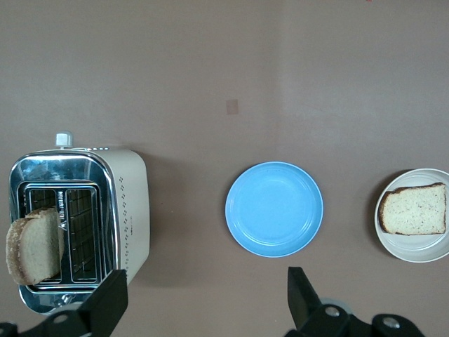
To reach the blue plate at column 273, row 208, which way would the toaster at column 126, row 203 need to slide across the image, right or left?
right
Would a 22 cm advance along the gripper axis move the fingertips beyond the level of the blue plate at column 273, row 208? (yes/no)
no
